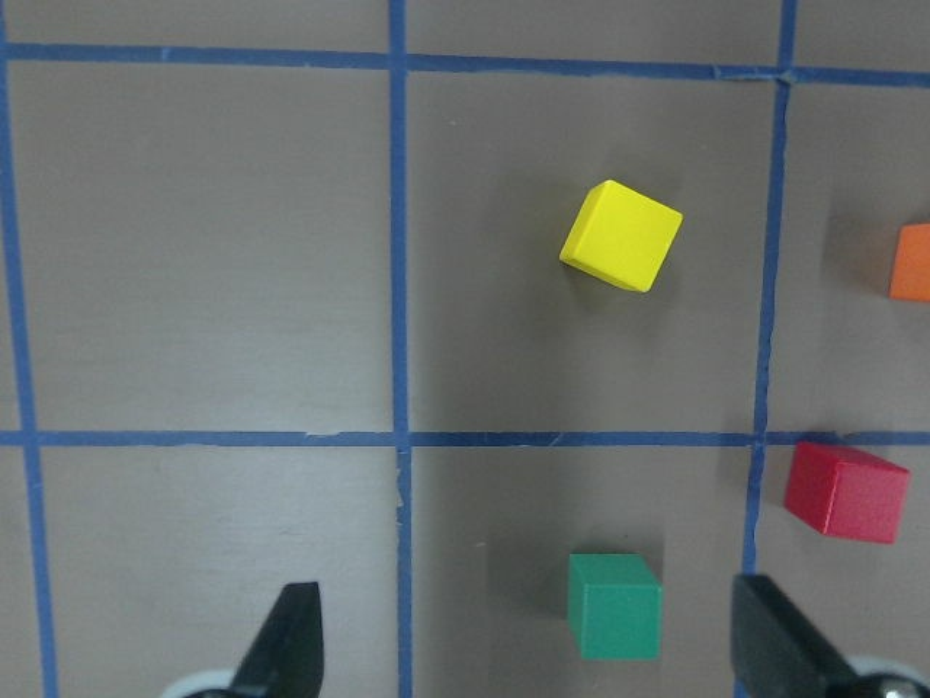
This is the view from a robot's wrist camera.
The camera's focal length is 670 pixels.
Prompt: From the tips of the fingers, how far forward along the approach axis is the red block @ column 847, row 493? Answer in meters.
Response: About 0.253 m.

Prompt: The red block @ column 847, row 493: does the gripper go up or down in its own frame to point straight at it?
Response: Down.

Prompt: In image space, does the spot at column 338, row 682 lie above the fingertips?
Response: No.

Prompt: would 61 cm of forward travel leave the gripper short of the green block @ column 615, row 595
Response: No.

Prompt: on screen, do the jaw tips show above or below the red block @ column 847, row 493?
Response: Below.

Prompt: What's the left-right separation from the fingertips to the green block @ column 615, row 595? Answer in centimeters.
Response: 7.6 cm right.

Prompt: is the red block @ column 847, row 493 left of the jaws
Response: No.

